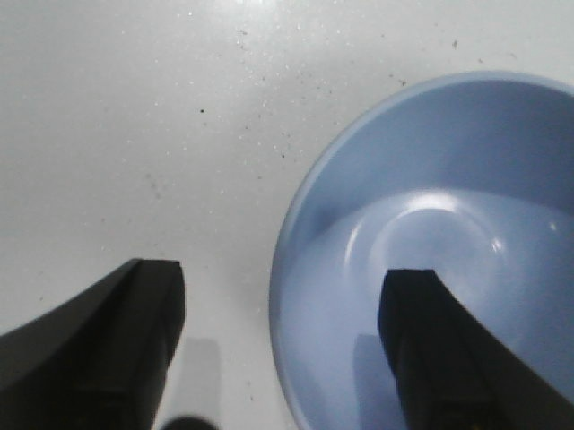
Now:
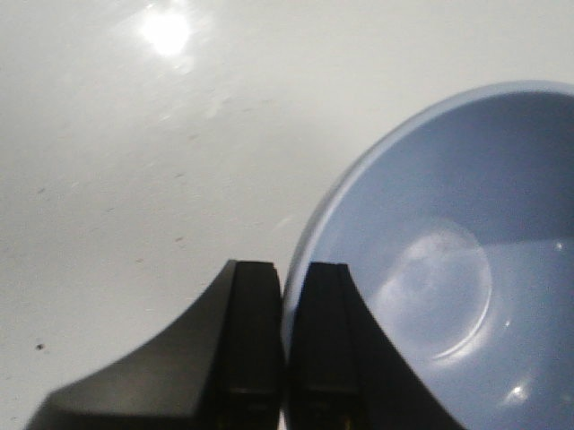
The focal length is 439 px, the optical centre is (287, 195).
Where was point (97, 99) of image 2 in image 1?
[299, 13]
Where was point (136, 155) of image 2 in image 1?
[334, 98]
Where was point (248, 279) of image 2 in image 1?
on the gripper
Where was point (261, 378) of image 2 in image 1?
on the gripper
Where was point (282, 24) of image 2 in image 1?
out of view
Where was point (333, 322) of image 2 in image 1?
on the gripper
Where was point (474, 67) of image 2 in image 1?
out of view
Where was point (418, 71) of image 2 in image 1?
out of view
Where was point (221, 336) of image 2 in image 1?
on the gripper
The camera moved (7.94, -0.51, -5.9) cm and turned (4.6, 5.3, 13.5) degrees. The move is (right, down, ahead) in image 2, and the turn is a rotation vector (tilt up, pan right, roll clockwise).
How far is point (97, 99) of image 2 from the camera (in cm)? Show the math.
Same point in image 1: (299, 13)
Lens distortion: small
Without the rotation = (299, 13) rotated by (-4.6, -5.3, -13.5) degrees = (221, 59)
Parallax in x = 221 - 97 = 124 px
Pixels from centre = 221 - 287 = -66 px
Depth = (focal length * move right - pixels from centre * move ahead) / parallax = (439 * 7.94 - (-66) * (-5.9)) / 124 = (3485.66 - 389.4) / 124 = 3096.26 / 124 = 25.0 cm
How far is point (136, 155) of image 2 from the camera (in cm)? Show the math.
Same point in image 1: (334, 98)
Lens distortion: small
Without the rotation = (334, 98) rotated by (-4.6, -5.3, -13.5) degrees = (274, 131)
Parallax in x = 274 - 136 = 138 px
Pixels from centre = 274 - 287 = -13 px
Depth = (focal length * move right - pixels from centre * move ahead) / parallax = (439 * 7.94 - (-13) * (-5.9)) / 138 = (3485.66 - 76.7) / 138 = 3408.96 / 138 = 24.7 cm
